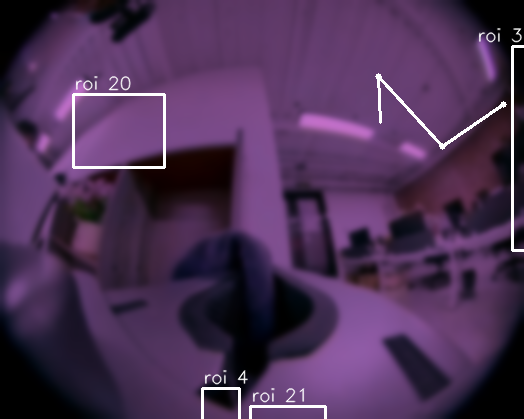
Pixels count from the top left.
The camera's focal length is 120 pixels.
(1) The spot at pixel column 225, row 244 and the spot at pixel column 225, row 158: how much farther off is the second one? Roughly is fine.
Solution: 11 centimetres
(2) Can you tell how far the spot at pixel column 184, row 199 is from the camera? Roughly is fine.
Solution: 29 centimetres
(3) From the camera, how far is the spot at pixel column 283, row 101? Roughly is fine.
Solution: 136 centimetres
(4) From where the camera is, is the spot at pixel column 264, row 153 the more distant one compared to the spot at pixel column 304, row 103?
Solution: no
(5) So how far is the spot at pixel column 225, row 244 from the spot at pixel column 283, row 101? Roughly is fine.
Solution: 195 centimetres
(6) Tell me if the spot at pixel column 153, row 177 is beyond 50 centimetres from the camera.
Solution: no
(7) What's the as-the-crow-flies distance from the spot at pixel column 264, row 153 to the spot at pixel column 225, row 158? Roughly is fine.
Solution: 18 centimetres
